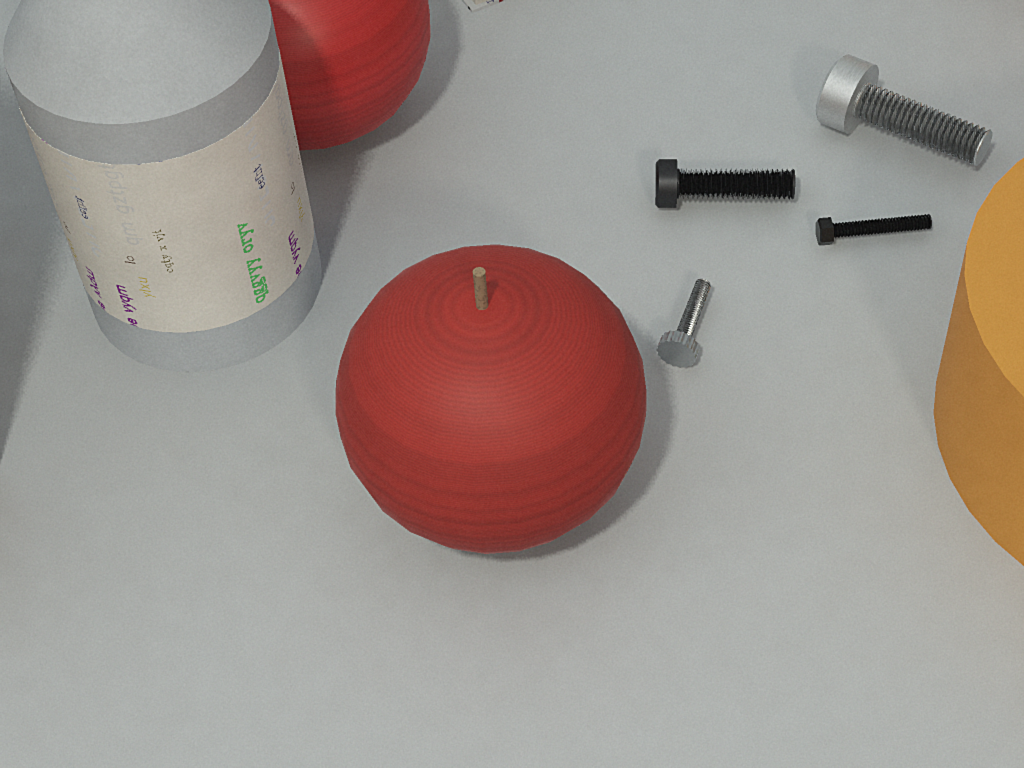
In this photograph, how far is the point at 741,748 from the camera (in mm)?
365

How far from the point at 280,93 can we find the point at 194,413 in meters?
0.08

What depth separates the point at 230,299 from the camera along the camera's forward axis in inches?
16.37

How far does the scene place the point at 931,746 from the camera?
0.36 metres

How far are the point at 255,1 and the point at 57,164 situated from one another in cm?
5.5

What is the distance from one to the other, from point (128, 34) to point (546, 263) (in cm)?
9.7

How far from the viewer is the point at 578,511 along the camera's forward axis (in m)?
0.37

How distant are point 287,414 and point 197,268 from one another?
0.138 ft

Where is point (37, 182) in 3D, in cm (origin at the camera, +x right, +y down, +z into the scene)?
(-12.6, -5.3, 47.5)

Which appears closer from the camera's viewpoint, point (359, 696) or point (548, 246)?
point (359, 696)

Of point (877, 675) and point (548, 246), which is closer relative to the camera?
point (877, 675)

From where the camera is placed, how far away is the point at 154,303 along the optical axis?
1.355 feet

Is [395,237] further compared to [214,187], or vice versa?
[395,237]

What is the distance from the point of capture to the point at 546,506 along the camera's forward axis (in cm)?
36.2

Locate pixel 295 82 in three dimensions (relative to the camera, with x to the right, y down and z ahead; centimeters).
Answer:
(-5.3, -7.3, 43.7)

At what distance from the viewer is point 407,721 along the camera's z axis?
1.221 feet

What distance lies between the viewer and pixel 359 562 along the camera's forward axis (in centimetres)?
39.7
